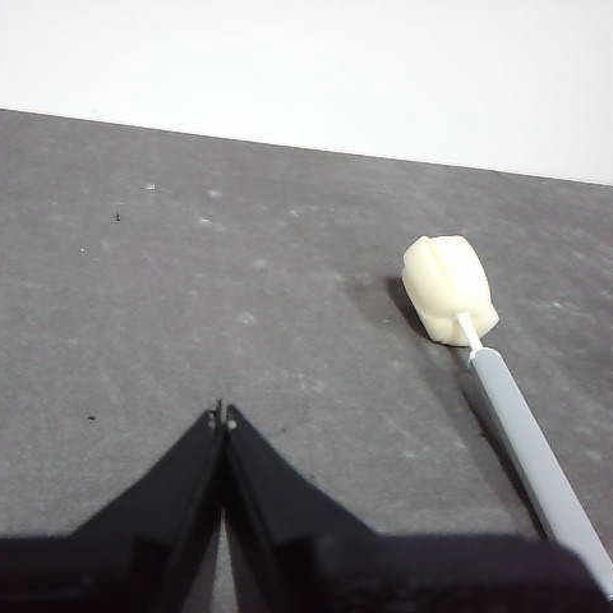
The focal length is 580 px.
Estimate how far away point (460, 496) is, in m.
0.286
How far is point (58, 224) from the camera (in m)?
0.464
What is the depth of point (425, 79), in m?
0.721
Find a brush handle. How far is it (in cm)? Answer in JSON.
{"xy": [557, 505], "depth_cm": 27.2}
